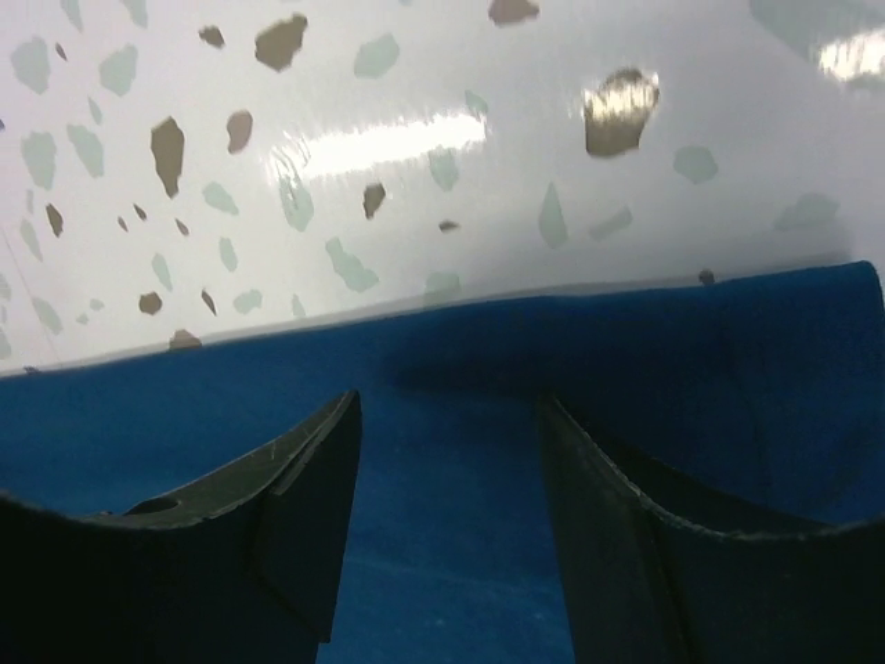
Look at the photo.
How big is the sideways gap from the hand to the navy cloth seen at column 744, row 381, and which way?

2.7 in right

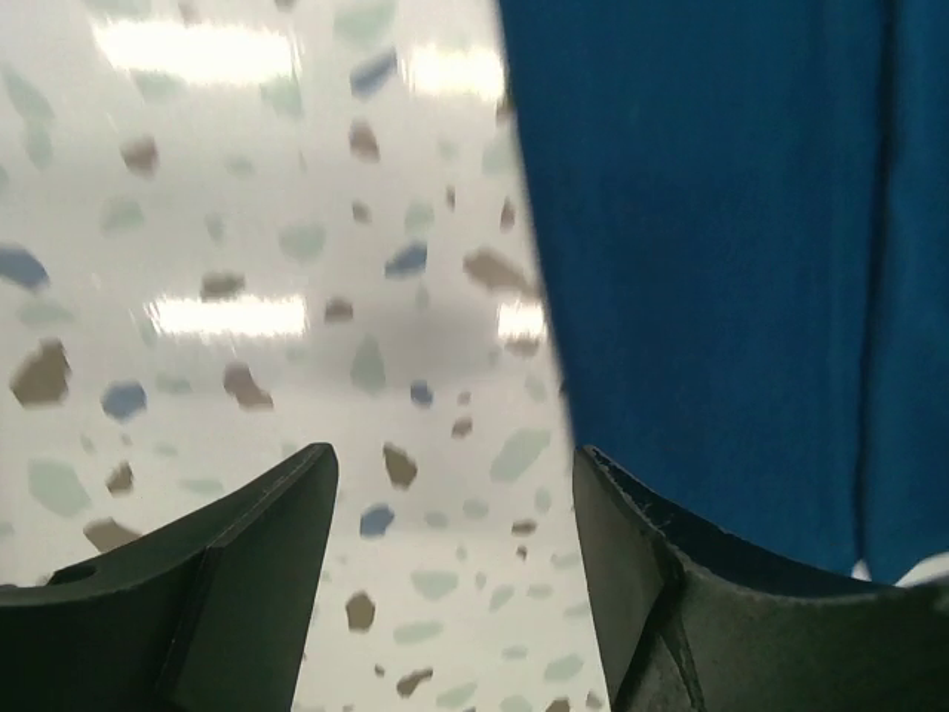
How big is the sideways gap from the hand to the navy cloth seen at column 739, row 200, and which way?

3.8 in right

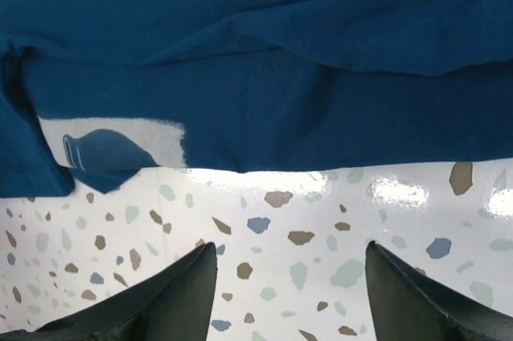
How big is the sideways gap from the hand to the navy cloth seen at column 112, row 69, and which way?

4.7 in left

